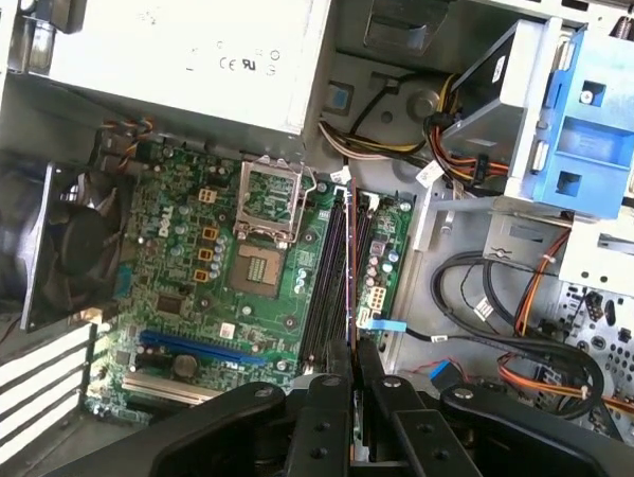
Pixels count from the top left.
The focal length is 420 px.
I'd like to know the distance between the spot at x=452, y=78 and the spot at x=197, y=30. (Unit: centimetres) No need to be exact. approx. 20 cm
What distance separates the spot at x=581, y=177 from the camera? (Unit: centimetres) No need to be exact. approx. 20 cm
what is distance of the spot at x=452, y=78 to the camera
(Unit: centimetres) No need to be exact. approx. 32 cm
